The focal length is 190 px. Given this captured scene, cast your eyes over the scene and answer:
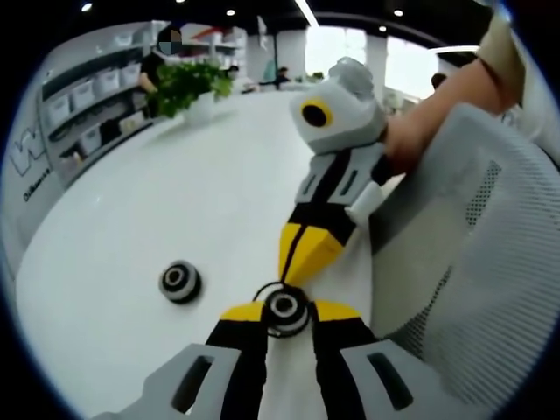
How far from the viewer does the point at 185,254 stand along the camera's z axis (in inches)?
7.35

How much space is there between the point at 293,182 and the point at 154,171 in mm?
337

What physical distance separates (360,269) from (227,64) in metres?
4.159

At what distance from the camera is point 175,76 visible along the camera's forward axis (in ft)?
1.499

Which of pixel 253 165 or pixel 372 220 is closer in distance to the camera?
pixel 372 220

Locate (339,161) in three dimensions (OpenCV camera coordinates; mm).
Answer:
(49, -50, 162)

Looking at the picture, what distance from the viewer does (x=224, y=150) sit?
39.1 centimetres

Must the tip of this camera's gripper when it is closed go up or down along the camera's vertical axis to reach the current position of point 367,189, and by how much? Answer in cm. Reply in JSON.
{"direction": "up", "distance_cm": 7.7}

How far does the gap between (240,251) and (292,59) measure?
215.01 inches

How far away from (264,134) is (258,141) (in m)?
0.057

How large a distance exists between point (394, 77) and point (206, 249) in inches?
221.54

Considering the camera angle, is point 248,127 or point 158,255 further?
point 248,127

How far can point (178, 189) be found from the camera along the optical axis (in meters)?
0.284

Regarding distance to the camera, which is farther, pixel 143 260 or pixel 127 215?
pixel 127 215

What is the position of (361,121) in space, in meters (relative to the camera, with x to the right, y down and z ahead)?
(0.057, -0.072, 0.121)

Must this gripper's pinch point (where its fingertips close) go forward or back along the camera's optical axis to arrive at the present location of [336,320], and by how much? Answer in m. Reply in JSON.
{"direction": "back", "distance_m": 0.034}

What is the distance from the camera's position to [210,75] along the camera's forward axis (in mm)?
494

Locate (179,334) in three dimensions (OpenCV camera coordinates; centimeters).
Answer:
(-9.5, 10.6, 12.1)

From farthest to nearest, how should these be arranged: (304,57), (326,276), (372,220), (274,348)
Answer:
1. (304,57)
2. (372,220)
3. (326,276)
4. (274,348)

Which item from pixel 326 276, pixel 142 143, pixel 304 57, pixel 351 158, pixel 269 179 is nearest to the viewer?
pixel 351 158

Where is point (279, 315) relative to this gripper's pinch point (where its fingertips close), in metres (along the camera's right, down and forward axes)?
(-0.009, 0.014, 0.007)

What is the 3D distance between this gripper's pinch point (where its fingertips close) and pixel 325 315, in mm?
33

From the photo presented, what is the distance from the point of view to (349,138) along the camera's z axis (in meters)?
0.141

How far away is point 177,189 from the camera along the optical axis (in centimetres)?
28.4

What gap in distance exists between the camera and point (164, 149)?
0.462 meters

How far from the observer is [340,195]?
13.1 centimetres

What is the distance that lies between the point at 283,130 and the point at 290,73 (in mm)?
4988
